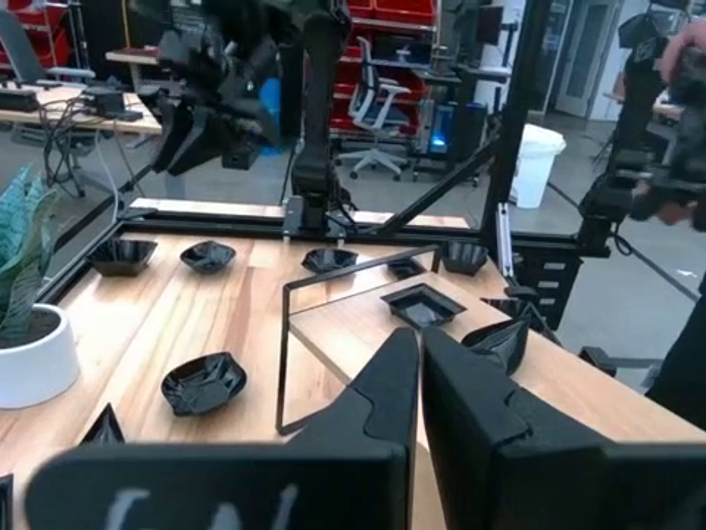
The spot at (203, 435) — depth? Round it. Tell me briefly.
About 0.50 m from the camera.
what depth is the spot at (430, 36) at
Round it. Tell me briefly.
Roughly 3.86 m from the viewpoint.
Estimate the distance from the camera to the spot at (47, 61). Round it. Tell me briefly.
3.69 m from the camera.
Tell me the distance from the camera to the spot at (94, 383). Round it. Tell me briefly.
About 0.56 m.
